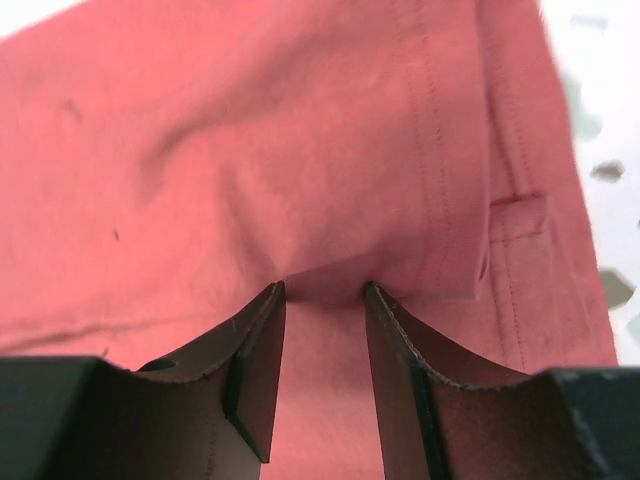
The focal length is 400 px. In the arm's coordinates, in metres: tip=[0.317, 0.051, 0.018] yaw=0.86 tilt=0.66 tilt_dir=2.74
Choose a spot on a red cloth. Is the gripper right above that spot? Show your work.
Red cloth: at (203, 150)
Where the gripper would land: (325, 291)
Gap right in the picture ≈ -0.048 m
Gap up in the picture ≈ 0.053 m
Picture right, in the arm's axes = (cos(yaw), sin(yaw)) = (cos(0.86), sin(0.86)) = (0.652, 0.758)
Picture up, in the arm's axes = (-sin(yaw), cos(yaw)) = (-0.758, 0.652)
Move = gap right × picture right + gap up × picture up = -0.048 × (0.652, 0.758) + 0.053 × (-0.758, 0.652) = (-0.071, -0.002) m
New position = tip + move = (0.317, 0.051) + (-0.071, -0.002) = (0.246, 0.049) m
Length of the move = √((-0.071)² + (-0.002)²) = 0.071 m
Lined up (within 0.02 m)? 0.071 ≥ 0.02, so no
